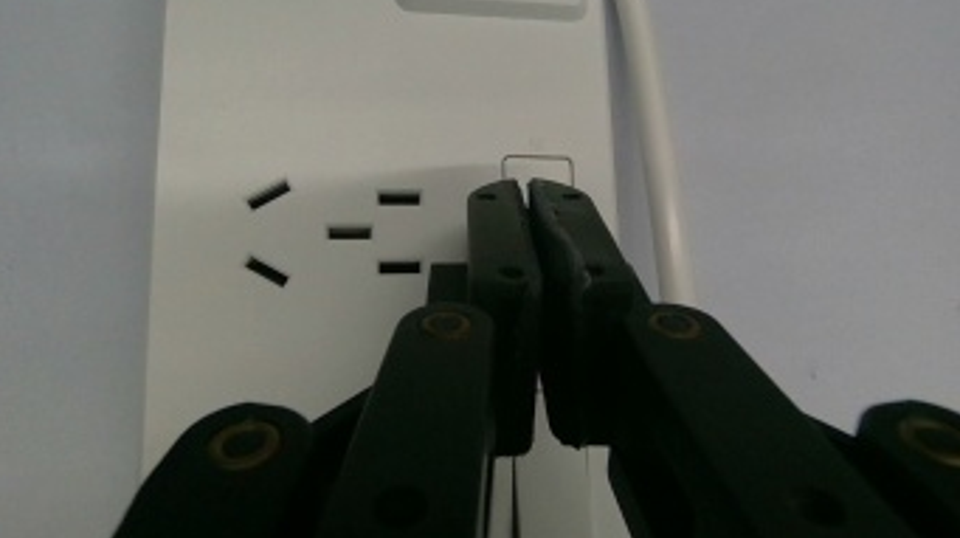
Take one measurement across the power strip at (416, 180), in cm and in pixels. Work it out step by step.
Real size: about 8.4 cm
Edges: (159, 180), (612, 180)
Size in the image = 612 - 159 = 453 px
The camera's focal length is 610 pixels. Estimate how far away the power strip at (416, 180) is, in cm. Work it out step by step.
Distance from the camera = focal length * real size / size in the image = 610 * 8.4 / 453 = 11.3 cm
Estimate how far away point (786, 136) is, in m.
0.16
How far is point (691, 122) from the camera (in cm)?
15.3
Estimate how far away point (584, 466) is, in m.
0.11
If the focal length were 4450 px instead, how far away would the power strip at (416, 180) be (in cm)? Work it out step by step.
Distance from the camera = focal length * real size / size in the image = 4450 * 8.4 / 453 = 82.5 cm
